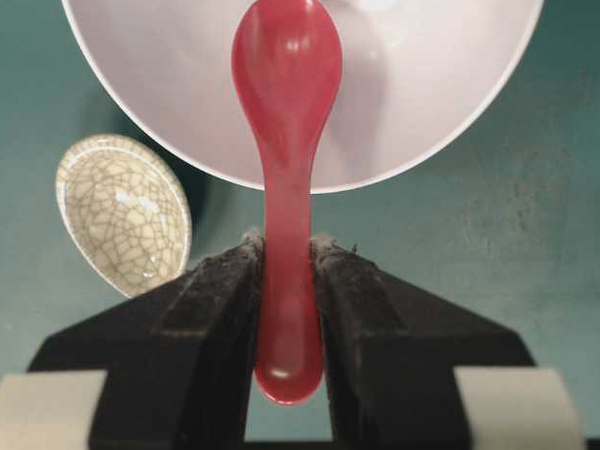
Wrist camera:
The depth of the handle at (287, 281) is 15.7 centimeters.
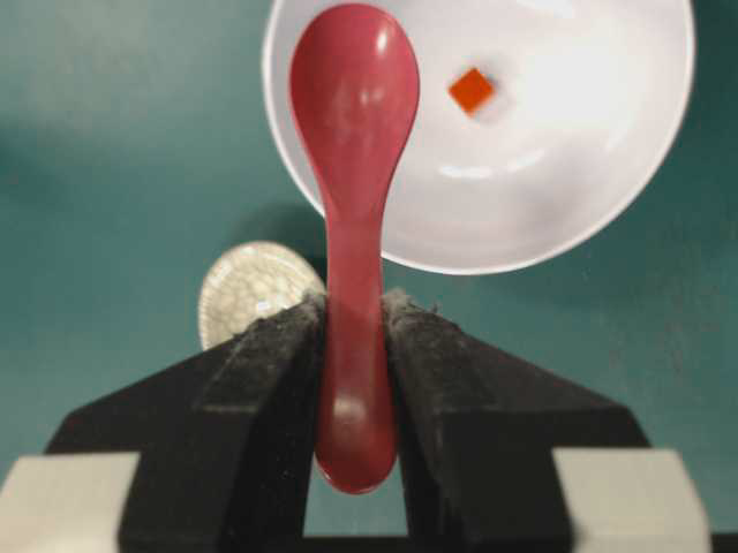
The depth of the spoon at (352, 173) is 16.6 centimeters.
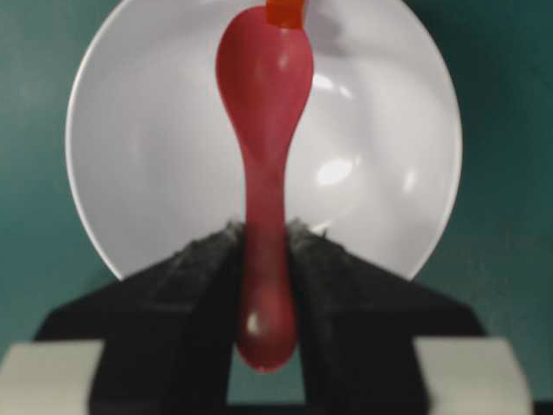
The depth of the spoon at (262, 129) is 16.8 centimeters.
